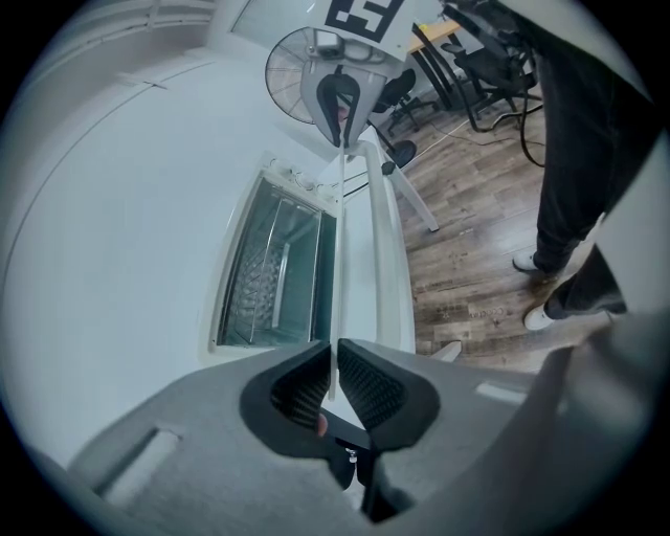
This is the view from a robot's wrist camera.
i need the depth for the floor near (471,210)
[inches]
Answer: 31.1 in
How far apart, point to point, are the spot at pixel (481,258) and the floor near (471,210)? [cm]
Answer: 31.8 cm
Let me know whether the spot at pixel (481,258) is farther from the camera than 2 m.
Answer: no
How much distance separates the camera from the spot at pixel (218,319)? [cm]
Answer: 18.6 cm
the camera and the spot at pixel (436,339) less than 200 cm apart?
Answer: yes
